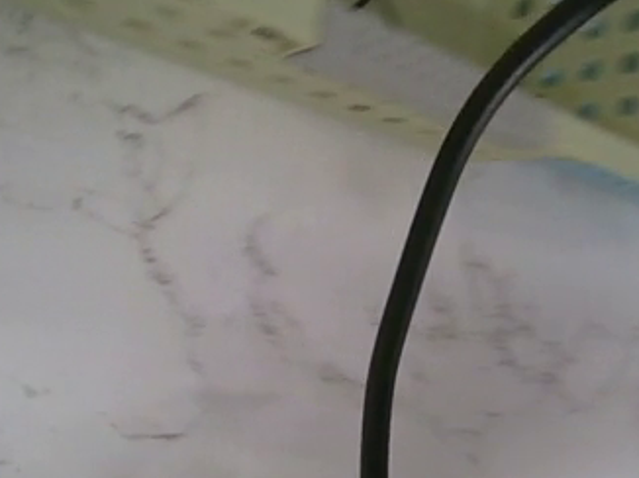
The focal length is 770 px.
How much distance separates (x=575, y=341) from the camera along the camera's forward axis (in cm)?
35.1

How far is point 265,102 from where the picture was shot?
25.0 centimetres

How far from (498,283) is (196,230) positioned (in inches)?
5.59

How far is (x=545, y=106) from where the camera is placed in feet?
0.662

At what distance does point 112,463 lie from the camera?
0.214 meters

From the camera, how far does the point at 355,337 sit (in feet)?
0.884

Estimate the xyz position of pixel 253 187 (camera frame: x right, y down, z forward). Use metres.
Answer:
(-0.020, -0.016, 0.246)

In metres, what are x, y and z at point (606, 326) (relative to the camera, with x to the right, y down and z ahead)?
(0.143, 0.043, 0.368)

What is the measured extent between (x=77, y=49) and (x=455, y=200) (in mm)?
152

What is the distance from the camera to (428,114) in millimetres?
187

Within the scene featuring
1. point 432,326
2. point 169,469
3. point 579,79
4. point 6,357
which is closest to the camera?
point 6,357

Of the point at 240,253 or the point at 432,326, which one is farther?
the point at 432,326

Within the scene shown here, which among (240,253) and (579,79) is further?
(579,79)

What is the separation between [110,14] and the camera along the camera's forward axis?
0.195 meters

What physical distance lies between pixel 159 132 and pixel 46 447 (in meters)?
0.093

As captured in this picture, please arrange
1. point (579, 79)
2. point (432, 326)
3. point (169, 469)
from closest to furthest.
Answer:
point (169, 469) → point (579, 79) → point (432, 326)

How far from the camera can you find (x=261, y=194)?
24.8 cm

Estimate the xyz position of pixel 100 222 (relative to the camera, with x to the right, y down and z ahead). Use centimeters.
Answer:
(-5.9, -0.4, 21.5)

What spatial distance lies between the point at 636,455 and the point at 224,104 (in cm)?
28.9

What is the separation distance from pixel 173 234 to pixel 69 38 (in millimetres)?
59

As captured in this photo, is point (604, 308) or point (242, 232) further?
point (604, 308)

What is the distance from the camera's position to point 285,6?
0.498 ft

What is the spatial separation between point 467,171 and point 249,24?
0.171 meters
